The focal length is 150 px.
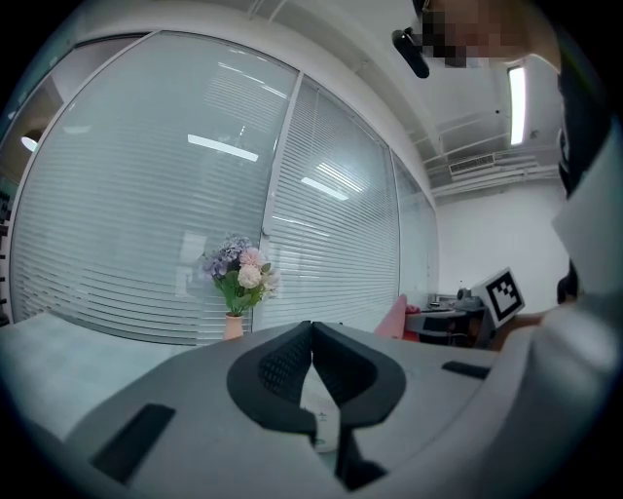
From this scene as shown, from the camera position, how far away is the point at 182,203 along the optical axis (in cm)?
34.0

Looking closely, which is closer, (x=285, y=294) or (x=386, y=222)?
(x=285, y=294)

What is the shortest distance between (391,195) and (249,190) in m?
1.143

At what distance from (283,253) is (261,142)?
1.478ft

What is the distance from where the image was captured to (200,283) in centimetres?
36.5

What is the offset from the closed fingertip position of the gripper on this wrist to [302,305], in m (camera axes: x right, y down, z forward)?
(-0.043, 0.167, 0.444)

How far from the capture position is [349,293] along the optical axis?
71.8 cm

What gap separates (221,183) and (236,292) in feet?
1.147

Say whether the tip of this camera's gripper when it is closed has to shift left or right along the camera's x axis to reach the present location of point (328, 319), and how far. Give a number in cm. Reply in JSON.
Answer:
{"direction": "right", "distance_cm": 7.1}

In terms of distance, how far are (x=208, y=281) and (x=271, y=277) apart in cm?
22.1

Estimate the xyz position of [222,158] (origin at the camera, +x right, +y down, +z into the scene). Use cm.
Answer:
(-30.1, -31.0, 40.7)

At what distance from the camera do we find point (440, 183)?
219.3 cm

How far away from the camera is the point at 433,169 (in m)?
2.188

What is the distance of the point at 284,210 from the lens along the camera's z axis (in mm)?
537

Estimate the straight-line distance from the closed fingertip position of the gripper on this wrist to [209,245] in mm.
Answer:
422

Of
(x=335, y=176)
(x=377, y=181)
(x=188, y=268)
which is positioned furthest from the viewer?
(x=377, y=181)

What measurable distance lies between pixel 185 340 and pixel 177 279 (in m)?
0.192

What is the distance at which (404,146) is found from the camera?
1555 millimetres

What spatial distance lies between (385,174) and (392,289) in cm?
95.2

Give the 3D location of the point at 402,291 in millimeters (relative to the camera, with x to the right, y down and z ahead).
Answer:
(780, 363, 1111)

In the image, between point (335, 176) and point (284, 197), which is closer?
point (284, 197)

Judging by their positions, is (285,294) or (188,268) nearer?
(188,268)

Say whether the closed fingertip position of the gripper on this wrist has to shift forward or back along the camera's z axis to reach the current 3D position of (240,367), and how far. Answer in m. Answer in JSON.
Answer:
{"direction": "back", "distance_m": 0.061}

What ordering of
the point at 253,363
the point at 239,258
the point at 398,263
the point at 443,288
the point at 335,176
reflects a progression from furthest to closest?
the point at 443,288, the point at 398,263, the point at 335,176, the point at 239,258, the point at 253,363

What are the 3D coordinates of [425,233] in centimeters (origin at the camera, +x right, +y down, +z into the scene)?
(158.2, -22.2, 172.1)

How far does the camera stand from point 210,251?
15.32 inches

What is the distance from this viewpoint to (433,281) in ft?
6.327
